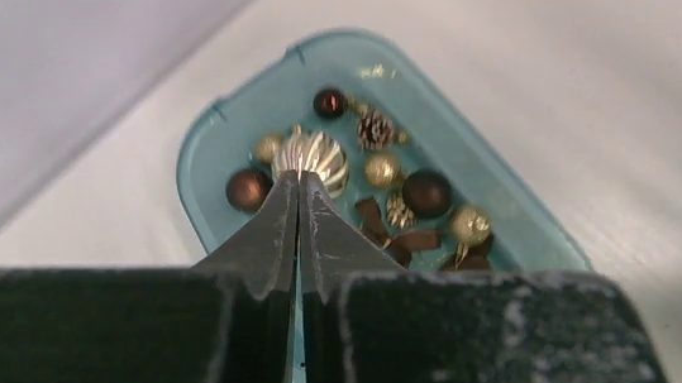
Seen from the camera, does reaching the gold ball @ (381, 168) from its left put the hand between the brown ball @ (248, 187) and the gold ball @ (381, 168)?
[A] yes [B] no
A
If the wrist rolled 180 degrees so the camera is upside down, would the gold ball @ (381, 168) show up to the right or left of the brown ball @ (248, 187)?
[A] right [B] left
B
